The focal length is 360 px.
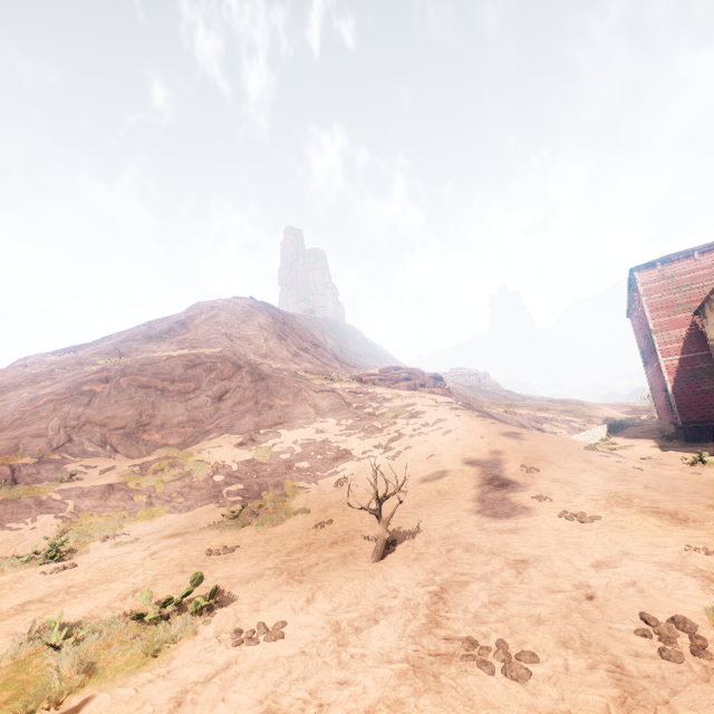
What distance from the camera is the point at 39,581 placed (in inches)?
329

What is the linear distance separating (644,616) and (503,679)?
2.08 meters

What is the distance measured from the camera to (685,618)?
4.07 metres

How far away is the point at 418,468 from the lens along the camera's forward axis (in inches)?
571

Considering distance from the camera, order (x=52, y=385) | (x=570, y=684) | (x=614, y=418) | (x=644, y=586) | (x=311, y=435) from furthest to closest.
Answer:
(x=614, y=418) → (x=52, y=385) → (x=311, y=435) → (x=644, y=586) → (x=570, y=684)

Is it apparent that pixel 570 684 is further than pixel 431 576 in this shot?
No

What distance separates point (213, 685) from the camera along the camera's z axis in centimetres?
396

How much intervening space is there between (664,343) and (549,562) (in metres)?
22.6

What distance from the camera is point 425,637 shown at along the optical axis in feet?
14.5

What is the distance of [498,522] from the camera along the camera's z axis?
873 centimetres

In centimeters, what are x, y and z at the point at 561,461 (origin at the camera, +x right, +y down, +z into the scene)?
(742, 378, 1295)

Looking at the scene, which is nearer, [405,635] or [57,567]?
[405,635]

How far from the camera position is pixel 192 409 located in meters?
23.9

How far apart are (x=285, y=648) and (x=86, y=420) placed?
22.1m

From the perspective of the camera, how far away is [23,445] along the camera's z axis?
18.5 meters

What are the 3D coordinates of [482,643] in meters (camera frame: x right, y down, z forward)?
(1.48, 3.37, 4.21)

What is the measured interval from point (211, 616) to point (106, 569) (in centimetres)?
505

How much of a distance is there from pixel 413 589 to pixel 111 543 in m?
10.5

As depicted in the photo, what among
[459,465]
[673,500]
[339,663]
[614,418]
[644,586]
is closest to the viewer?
[339,663]

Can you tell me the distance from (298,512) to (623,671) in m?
10.2

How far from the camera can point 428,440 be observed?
17.3 m

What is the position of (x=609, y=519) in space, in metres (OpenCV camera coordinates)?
(5.71, 3.67, 8.06)

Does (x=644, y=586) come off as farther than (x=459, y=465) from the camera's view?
No
